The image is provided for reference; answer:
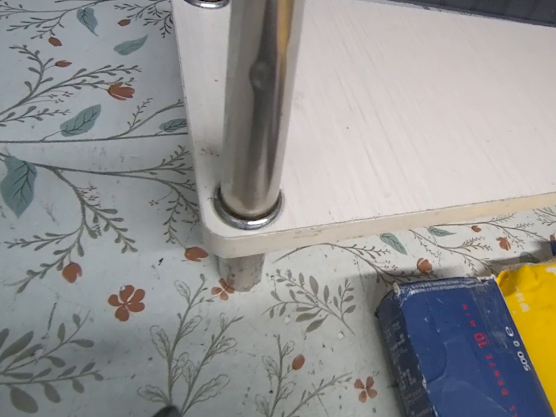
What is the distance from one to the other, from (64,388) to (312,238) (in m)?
0.12

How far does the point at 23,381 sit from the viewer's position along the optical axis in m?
0.21

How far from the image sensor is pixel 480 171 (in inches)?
8.81

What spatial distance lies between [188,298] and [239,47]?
14.3 centimetres

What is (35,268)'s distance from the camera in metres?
0.23

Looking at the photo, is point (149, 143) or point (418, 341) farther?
point (149, 143)

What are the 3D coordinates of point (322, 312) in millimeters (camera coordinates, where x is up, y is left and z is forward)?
(-56, -28, 233)

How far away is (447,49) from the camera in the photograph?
29.9 centimetres

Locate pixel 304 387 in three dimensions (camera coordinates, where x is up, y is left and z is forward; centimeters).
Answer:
(-8.6, -1.6, 21.0)

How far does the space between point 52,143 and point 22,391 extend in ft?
0.45

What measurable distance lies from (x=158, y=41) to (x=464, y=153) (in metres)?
0.26

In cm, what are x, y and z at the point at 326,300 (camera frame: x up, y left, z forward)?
(-5.1, -3.0, 23.8)

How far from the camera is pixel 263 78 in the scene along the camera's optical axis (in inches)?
5.00

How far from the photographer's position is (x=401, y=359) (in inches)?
7.91

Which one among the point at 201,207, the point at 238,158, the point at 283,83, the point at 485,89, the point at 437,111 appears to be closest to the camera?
the point at 283,83

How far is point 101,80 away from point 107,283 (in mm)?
149

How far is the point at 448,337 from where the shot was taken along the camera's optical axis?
0.622ft

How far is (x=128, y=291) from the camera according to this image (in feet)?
0.76

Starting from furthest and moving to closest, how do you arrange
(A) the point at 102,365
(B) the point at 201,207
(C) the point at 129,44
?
(C) the point at 129,44 → (A) the point at 102,365 → (B) the point at 201,207

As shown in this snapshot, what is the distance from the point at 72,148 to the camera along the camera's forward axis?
0.28 metres

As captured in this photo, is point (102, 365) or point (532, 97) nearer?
point (102, 365)

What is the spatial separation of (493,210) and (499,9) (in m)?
0.49

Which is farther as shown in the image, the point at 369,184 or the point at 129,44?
the point at 129,44
